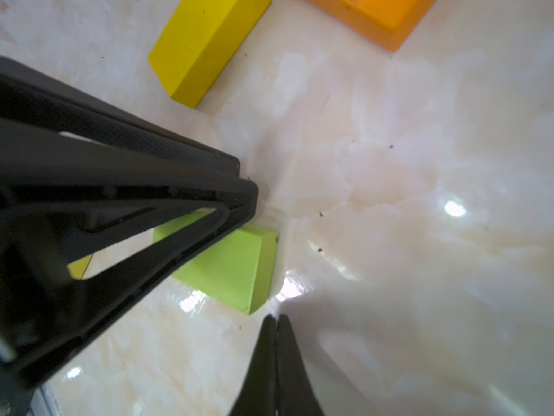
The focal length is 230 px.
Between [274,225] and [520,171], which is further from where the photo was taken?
[274,225]

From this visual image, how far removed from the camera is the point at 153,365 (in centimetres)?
13.7

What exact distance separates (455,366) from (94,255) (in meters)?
0.207

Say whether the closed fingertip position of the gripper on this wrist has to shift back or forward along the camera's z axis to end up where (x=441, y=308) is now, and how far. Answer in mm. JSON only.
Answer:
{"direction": "back", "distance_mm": 22}

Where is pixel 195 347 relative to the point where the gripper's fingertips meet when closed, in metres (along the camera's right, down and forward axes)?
(-0.045, 0.019, 0.026)

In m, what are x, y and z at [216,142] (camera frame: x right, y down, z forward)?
(-0.030, -0.031, 0.116)

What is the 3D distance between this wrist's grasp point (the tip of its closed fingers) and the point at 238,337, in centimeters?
2.6

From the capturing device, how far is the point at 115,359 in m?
0.155

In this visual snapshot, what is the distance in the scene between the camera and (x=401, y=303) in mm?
80

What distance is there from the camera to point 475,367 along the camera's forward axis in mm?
71

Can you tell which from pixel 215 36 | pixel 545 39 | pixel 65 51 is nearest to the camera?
pixel 545 39

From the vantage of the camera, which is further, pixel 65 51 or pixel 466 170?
pixel 65 51

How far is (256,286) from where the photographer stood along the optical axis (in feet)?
0.292

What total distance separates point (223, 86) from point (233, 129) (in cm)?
2.2

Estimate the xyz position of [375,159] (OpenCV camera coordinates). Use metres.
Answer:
(0.036, -0.017, 0.083)

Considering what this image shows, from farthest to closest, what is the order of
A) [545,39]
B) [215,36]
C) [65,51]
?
[65,51] → [215,36] → [545,39]

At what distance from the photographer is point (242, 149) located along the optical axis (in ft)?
0.359

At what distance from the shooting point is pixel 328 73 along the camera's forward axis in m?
0.091

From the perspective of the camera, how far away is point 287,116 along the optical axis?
0.325 feet

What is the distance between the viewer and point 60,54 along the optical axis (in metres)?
0.193

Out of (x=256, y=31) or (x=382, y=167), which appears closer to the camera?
(x=382, y=167)

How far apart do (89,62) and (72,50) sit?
30 millimetres

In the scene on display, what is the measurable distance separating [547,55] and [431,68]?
0.028 metres

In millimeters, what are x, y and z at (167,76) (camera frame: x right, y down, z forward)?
(-52, -59, 110)

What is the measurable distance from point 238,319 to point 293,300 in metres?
0.031

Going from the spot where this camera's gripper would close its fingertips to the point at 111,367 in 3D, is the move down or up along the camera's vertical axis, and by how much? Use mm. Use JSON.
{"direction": "down", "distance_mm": 49}

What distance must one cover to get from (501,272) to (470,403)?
0.039 m
